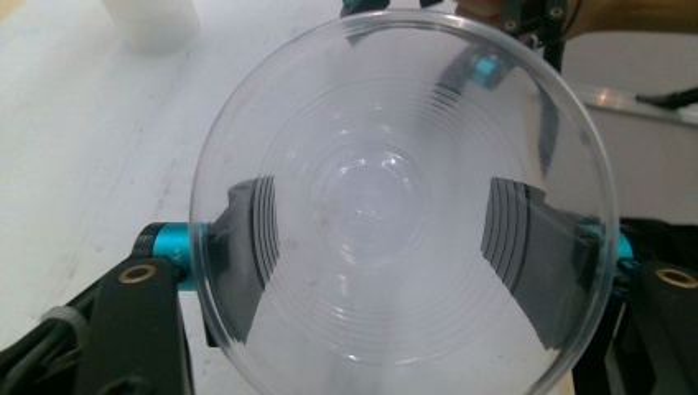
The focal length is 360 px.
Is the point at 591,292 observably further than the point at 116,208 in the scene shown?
No

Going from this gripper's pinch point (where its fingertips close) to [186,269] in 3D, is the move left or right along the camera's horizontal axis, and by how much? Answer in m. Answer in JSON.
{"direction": "left", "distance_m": 0.048}

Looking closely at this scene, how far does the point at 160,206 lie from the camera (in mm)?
247

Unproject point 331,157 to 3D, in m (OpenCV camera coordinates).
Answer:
(-0.006, -0.013, 0.116)

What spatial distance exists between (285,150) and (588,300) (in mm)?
93

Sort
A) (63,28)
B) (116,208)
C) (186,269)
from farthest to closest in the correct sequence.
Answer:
(63,28) → (116,208) → (186,269)

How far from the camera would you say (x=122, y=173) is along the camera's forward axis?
26.0cm

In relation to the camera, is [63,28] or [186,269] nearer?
[186,269]

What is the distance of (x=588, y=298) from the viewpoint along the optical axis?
7.7cm

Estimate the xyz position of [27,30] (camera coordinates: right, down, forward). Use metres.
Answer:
(-0.309, -0.160, 0.341)

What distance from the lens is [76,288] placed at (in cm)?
21.7

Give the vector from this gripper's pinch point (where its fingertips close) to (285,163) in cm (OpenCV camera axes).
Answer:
(-3.1, -1.9, 0.5)

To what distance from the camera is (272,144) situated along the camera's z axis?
120 mm

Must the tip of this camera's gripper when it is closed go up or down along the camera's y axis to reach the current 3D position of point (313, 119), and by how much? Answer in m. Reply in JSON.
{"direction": "up", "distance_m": 0.033}

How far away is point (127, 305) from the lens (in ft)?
0.20

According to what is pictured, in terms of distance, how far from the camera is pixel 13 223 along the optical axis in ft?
0.78

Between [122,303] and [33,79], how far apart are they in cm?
36.0

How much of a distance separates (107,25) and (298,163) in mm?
354

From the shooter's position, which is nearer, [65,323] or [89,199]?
[65,323]

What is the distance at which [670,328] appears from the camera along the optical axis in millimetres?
58

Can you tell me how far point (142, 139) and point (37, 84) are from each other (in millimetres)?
121

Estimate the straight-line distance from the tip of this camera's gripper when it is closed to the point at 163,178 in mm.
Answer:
206

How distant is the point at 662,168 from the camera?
0.92 metres

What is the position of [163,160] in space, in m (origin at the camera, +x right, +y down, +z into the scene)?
(-0.139, -0.028, 0.267)

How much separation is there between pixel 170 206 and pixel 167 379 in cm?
22.3

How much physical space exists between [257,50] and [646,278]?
13.30 inches

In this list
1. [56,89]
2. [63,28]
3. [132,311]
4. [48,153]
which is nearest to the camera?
[132,311]
